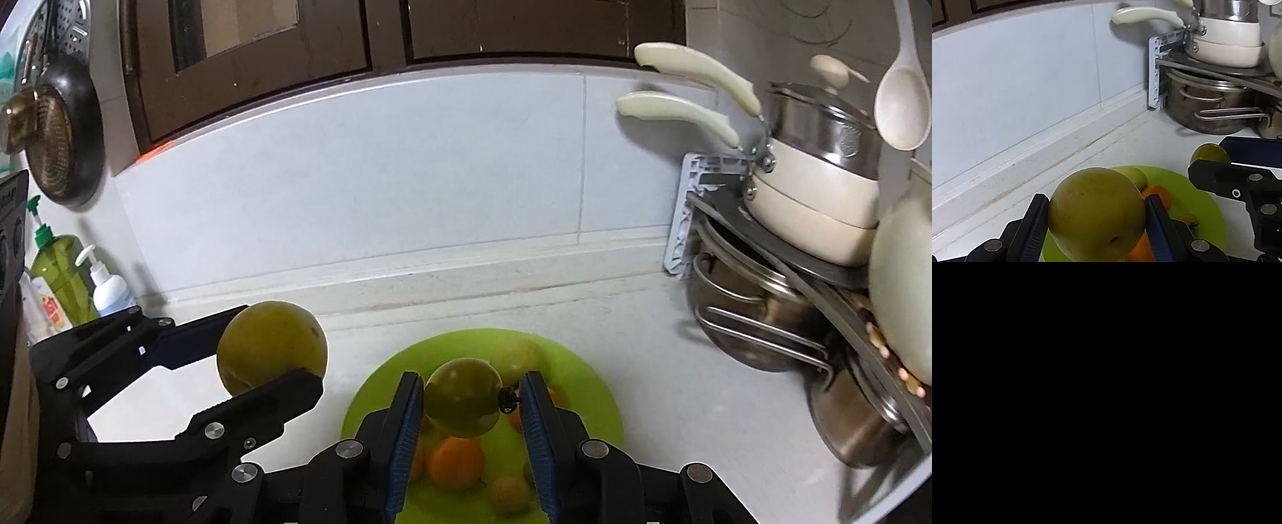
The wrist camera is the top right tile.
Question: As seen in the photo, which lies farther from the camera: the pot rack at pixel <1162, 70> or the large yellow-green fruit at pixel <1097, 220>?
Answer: The pot rack

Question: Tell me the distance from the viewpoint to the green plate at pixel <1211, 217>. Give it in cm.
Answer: 26.9 cm

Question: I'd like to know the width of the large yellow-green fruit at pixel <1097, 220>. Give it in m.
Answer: 0.045 m

